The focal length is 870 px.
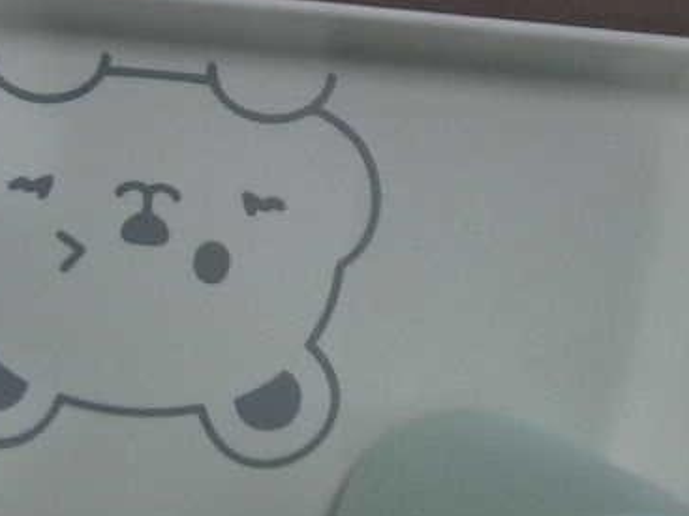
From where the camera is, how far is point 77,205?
187mm

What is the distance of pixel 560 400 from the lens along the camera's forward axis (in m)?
0.21

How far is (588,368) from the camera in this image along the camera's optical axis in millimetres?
206

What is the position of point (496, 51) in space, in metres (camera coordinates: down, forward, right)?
(-0.045, 0.191, 0.033)

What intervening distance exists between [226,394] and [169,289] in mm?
27

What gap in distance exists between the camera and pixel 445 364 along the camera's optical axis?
0.20 m

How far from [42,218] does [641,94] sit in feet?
0.45

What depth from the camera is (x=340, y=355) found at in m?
0.20

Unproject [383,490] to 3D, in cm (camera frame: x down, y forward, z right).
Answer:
(5.0, 19.2, 0.8)

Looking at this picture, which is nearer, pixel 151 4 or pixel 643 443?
pixel 151 4

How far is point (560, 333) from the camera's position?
20.4 centimetres

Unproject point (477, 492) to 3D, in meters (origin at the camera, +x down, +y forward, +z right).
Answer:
(0.047, 0.183, 0.027)

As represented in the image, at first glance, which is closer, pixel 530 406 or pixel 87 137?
pixel 87 137

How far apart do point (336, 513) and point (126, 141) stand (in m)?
0.10

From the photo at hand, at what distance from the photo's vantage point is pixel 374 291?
19.8 centimetres

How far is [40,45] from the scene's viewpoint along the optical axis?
0.593 feet

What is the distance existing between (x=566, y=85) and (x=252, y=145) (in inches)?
2.80

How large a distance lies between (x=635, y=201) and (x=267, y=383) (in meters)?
0.09

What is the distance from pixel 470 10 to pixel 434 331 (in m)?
0.07

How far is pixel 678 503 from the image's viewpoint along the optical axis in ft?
0.69
